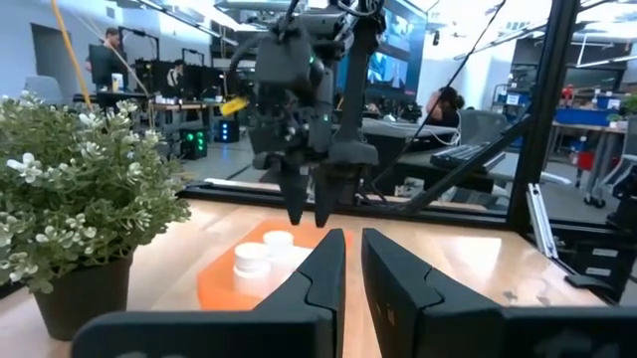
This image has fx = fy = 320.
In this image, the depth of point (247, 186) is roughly 852 millimetres.
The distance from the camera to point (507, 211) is 716 millimetres.
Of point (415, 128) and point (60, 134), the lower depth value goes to point (60, 134).
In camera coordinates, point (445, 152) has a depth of 1017 millimetres.
